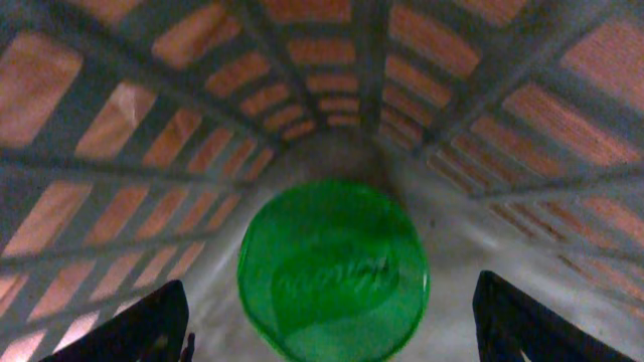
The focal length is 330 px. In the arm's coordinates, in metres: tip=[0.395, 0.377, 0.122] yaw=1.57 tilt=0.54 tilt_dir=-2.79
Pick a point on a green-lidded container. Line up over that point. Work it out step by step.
Green-lidded container: pixel (334, 270)
Where the gripper would land: (320, 296)
Gap right in the image ≈ 0.004 m
Gap up in the image ≈ 0.008 m
Image right, in the arm's axes = (cos(yaw), sin(yaw)) = (cos(1.57), sin(1.57)) = (0.001, 1.000)
Image up, in the arm's axes = (-sin(yaw), cos(yaw)) = (-1.000, 0.001)
Move = gap right * image right + gap up * image up = 0.004 * (0.001, 1.000) + 0.008 * (-1.000, 0.001) = (-0.008, 0.004) m
Target = tip + move = (0.395, 0.377) + (-0.008, 0.004) = (0.387, 0.381) m
Distance to move = sqrt((-0.008)^2 + 0.004^2) = 0.009 m
Already lined up (within 0.02 m)? 0.009 < 0.02, so yes
